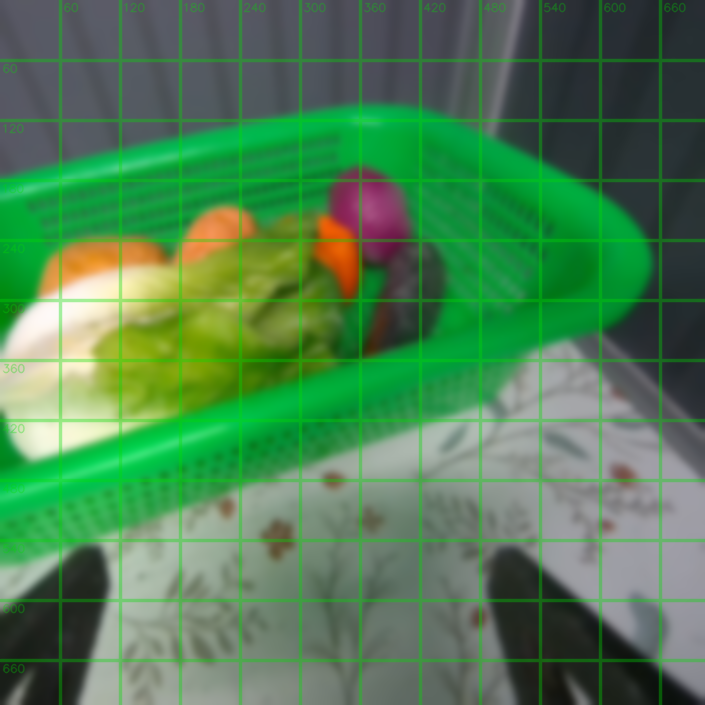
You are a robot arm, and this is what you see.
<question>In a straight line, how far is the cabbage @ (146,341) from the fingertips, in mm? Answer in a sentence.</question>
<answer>The gap from the gripper tips to the cabbage @ (146,341) is around 85mm.</answer>
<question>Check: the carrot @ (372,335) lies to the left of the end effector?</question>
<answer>no</answer>
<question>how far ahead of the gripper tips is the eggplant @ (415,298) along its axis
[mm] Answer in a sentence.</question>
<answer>Looking down the gripper's axis, the fingertips are behind the eggplant @ (415,298) by 157mm.</answer>
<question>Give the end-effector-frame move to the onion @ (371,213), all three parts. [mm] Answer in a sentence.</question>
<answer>My fingers reach the onion @ (371,213) once I move 55mm to the right, 38mm up and 229mm forward.</answer>
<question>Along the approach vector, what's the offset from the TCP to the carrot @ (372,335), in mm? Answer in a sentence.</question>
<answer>Measured along the approach axis, the fingertips are short of the carrot @ (372,335) by 148mm.</answer>
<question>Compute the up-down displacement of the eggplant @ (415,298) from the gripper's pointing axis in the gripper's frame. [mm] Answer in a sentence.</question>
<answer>In the tool frame, the eggplant @ (415,298)'s up/down displacement from the approach line is 5mm up.</answer>
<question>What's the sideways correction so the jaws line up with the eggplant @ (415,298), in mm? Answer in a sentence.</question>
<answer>In the left-right direction, the eggplant @ (415,298) is displaced from the claw by 71mm to the right.</answer>
